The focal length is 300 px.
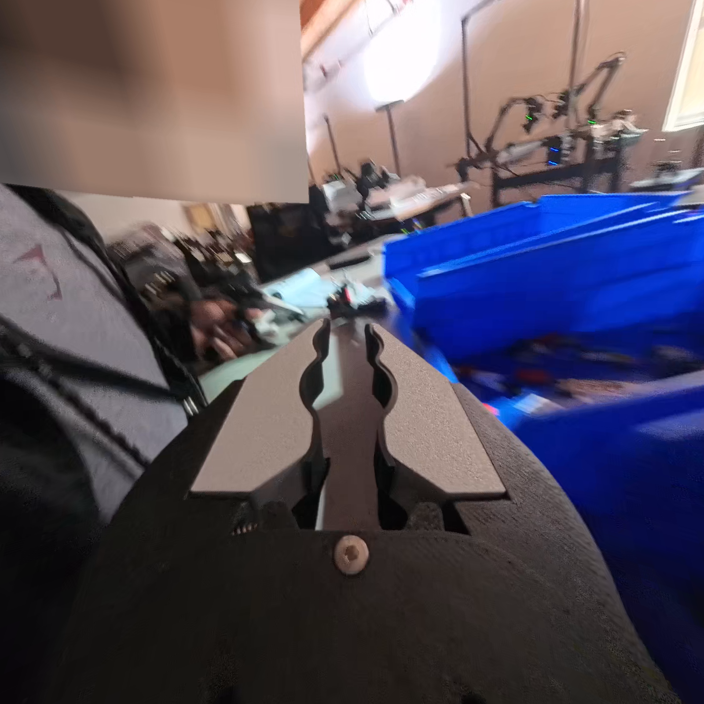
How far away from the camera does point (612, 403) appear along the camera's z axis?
11.7cm

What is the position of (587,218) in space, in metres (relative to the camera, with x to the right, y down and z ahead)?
(0.335, -0.190, 0.419)

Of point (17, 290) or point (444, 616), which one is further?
point (17, 290)

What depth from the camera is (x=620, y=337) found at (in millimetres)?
294

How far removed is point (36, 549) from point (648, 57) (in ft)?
13.651

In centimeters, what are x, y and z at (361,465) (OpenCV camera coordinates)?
(0.8, 9.5, 24.7)

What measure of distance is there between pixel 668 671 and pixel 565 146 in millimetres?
2969

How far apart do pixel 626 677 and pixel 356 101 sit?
20.149 feet

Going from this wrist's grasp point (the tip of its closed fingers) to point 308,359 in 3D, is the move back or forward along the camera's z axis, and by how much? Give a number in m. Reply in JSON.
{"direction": "back", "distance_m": 0.048}

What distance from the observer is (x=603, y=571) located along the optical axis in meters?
0.053

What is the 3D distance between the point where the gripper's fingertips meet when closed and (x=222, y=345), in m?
0.364

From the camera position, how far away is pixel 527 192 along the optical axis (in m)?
3.249

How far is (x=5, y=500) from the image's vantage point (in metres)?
0.132

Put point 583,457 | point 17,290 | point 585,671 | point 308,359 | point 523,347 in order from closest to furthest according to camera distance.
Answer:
1. point 585,671
2. point 308,359
3. point 583,457
4. point 17,290
5. point 523,347

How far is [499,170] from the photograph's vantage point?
329.9cm

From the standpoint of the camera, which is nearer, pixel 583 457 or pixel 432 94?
pixel 583 457

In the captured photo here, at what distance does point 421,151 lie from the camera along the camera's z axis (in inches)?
166.32

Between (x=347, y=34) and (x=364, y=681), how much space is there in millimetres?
6313

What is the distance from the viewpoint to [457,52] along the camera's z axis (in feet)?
10.998

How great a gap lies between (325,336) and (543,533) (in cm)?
9.5

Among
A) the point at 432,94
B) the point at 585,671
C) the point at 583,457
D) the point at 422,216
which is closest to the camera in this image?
the point at 585,671

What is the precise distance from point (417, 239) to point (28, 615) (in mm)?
541

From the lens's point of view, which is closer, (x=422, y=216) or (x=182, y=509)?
(x=182, y=509)

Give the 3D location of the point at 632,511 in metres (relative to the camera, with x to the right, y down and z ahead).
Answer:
(0.122, 0.070, 0.129)

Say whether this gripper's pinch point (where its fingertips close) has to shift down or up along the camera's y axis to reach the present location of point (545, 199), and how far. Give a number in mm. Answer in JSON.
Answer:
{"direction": "up", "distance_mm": 233}

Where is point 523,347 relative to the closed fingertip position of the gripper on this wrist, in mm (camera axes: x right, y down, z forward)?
(184, 9, 161)

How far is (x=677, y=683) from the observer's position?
116mm
